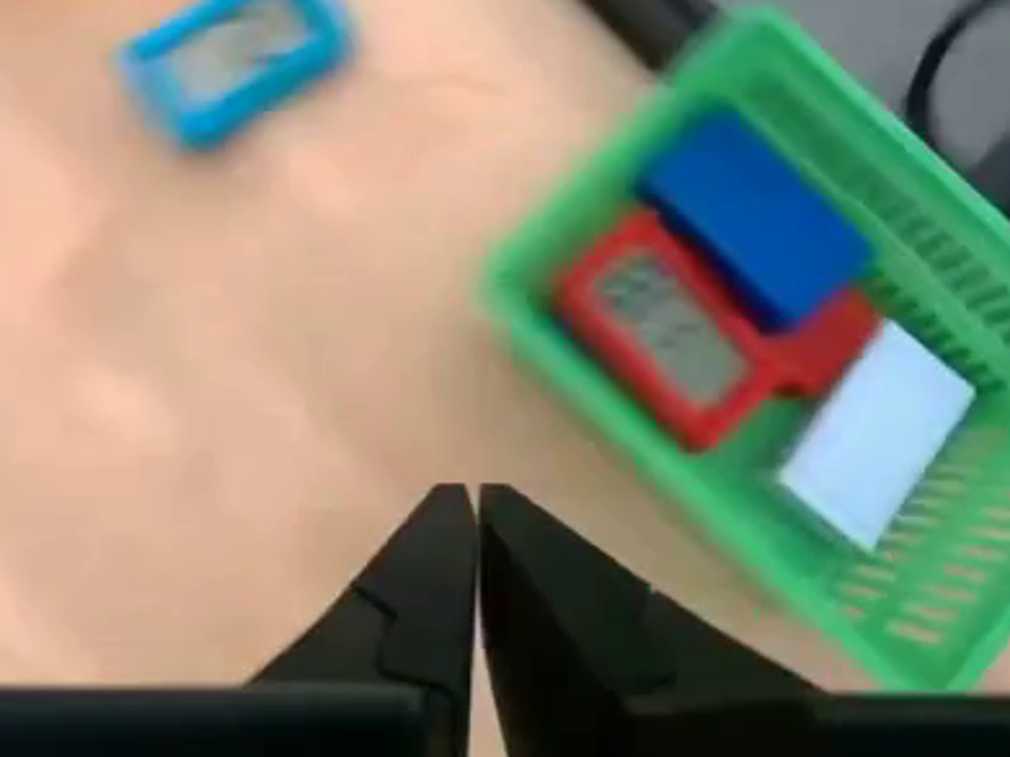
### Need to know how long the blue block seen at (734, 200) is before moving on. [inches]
2.4 inches

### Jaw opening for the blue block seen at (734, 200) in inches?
1.4 inches

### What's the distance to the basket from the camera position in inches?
8.5 inches

